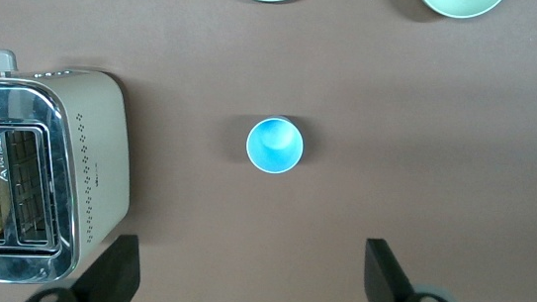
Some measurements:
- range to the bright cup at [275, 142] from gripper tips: 429 millimetres
